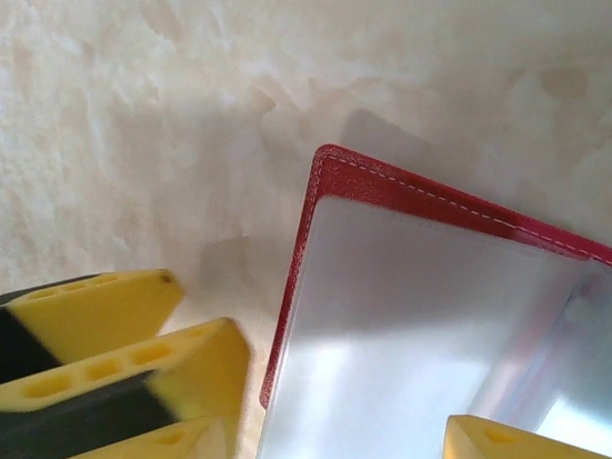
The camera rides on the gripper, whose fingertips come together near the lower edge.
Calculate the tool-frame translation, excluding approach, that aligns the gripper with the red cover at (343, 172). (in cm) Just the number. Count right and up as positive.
[0.3, 4.2]
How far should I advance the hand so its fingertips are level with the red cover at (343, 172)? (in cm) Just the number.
6.1
